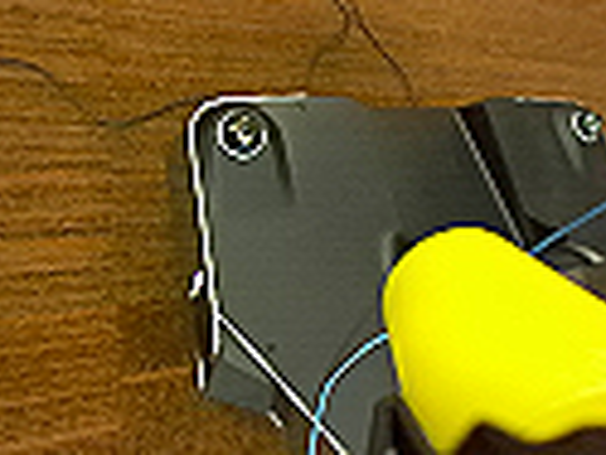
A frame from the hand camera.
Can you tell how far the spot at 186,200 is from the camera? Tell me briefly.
The depth is 500 millimeters.
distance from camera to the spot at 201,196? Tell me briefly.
About 473 millimeters.
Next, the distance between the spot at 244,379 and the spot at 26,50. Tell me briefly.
I'd say 659 millimeters.
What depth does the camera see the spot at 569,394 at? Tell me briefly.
It's 84 millimeters away.
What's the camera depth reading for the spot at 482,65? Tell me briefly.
The camera is 948 millimeters from the spot at 482,65.
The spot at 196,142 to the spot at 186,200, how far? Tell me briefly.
~65 millimeters
